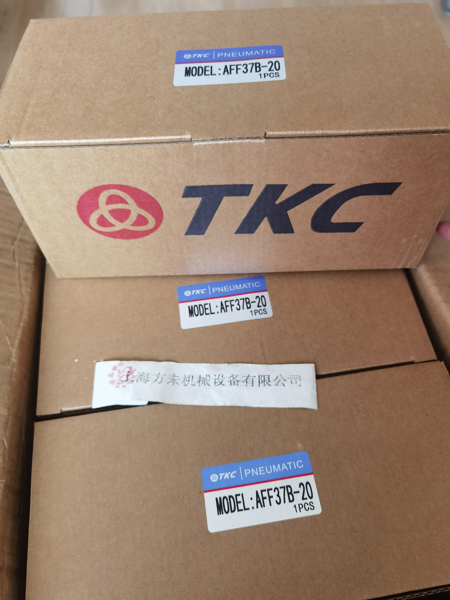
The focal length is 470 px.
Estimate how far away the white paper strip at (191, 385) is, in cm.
41.3
